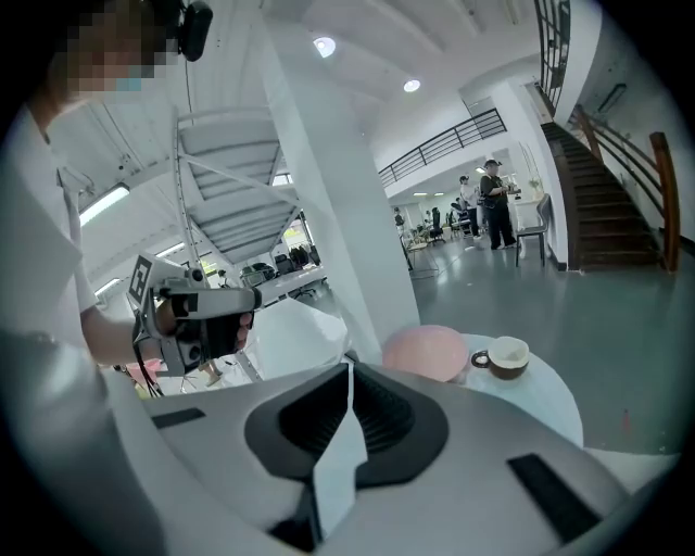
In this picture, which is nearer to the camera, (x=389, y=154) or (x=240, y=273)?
(x=240, y=273)

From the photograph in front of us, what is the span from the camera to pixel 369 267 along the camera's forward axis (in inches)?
20.62

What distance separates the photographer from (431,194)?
15.844ft

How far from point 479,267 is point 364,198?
237.7 centimetres

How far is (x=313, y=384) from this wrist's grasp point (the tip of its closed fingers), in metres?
0.034

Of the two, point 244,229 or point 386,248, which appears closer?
point 386,248

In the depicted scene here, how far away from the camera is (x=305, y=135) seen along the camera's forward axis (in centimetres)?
39.7

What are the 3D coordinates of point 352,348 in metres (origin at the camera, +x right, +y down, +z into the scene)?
(0.013, 0.355, 0.821)

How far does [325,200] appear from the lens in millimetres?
460

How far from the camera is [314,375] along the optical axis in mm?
87

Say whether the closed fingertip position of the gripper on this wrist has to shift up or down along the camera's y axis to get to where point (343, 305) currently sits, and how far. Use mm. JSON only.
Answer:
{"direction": "down", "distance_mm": 48}

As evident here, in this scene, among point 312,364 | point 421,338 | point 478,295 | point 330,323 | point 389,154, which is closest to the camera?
point 421,338

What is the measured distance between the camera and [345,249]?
47.8 cm

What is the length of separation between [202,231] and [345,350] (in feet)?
3.090

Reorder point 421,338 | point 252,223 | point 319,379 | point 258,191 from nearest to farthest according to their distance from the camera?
point 319,379 → point 421,338 → point 258,191 → point 252,223

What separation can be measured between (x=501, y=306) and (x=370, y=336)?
1.397m

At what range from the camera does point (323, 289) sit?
363.7 cm

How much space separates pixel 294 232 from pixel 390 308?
194.63 inches

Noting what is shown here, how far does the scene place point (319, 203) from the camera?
0.491 metres

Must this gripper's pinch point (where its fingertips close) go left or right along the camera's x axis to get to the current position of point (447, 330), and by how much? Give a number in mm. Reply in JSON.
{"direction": "right", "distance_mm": 316}

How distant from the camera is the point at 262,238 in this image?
1.323 meters

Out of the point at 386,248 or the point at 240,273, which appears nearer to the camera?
the point at 386,248

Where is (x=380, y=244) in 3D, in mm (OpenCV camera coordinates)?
(106, -122, 550)

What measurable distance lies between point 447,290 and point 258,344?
2019mm

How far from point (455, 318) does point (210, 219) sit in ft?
6.016

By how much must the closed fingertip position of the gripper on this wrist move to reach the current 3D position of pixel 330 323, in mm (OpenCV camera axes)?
(-130, 253, 1040)

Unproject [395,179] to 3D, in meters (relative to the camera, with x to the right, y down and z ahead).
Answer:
(1.660, -3.642, 5.259)
